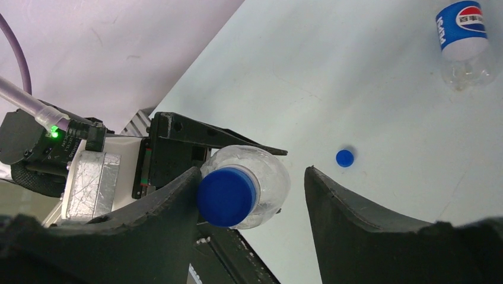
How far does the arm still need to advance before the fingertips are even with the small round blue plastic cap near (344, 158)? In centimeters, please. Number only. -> 18.7
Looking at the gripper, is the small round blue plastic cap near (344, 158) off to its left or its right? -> right
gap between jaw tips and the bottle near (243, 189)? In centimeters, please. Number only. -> 2.2
